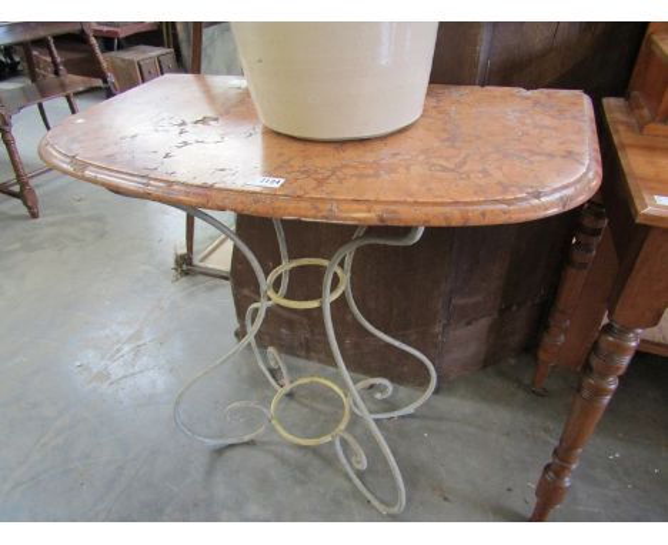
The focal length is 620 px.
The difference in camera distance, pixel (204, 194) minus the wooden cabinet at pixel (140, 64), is -8.3 feet.
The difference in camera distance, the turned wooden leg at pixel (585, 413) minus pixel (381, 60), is 0.8 feet.
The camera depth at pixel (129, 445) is 4.8 feet.
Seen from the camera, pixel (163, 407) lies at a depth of 5.2 feet.
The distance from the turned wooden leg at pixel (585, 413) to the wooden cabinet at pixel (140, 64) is 10.0 feet.
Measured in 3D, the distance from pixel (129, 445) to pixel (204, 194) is 2.9 feet.
